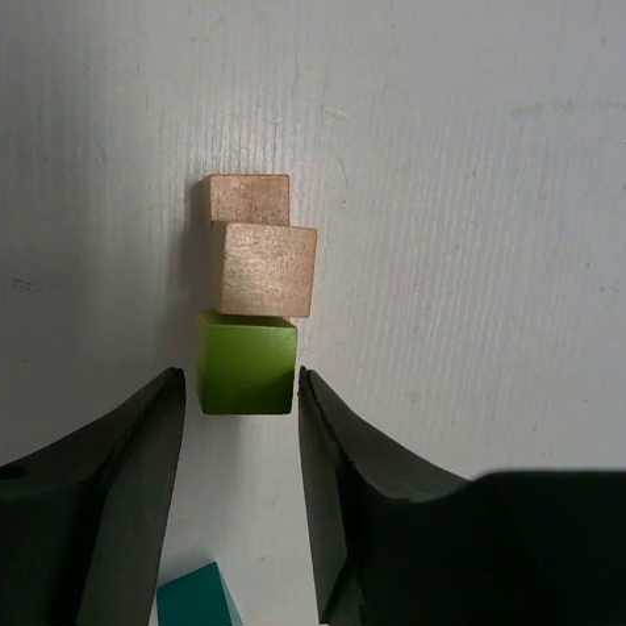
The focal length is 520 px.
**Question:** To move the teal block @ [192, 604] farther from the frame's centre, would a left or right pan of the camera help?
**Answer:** right

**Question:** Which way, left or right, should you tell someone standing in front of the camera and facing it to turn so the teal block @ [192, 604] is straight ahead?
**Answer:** right

